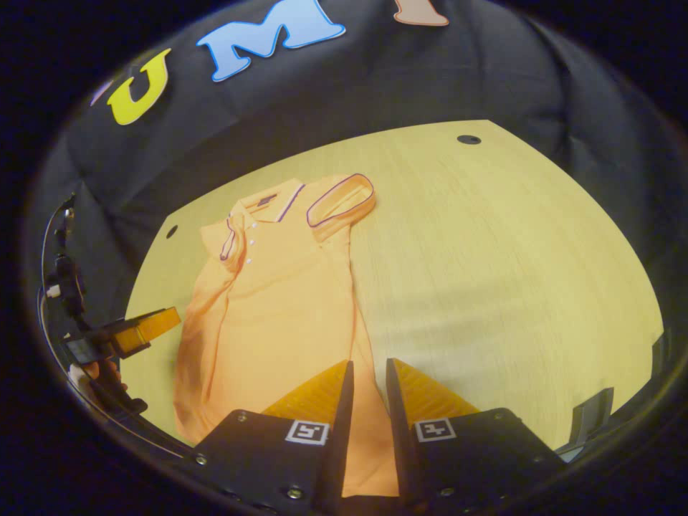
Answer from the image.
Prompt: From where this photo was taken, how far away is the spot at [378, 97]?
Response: It's roughly 43.0 cm from the lens.

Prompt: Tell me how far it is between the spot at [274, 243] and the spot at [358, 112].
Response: Roughly 43.1 cm in a straight line.

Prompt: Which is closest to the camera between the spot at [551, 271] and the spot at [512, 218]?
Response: The spot at [551, 271] is in front.

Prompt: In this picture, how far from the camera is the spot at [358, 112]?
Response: The camera is 46.7 cm from the spot at [358, 112].

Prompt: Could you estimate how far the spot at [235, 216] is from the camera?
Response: 42.9 cm, roughly.

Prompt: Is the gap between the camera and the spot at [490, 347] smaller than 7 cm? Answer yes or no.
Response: No

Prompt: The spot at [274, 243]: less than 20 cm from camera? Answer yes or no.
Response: No

